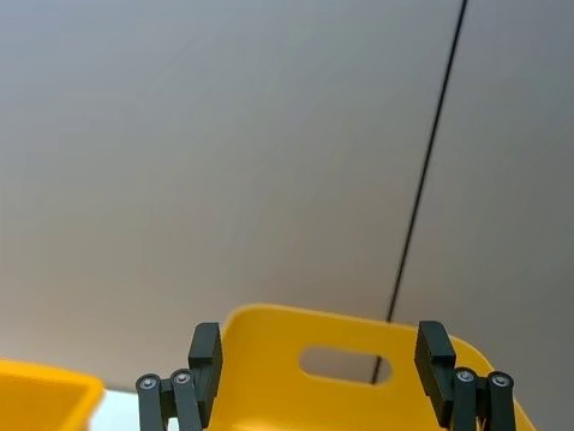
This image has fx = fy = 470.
### Depth of point x=405, y=285 from the viewer in centimeters?
40.3

### Depth to point x=393, y=261, please. I need it in centimeters.
39.7

### Can you tell how far point x=167, y=354 is from the camera in centimeters?
42.4

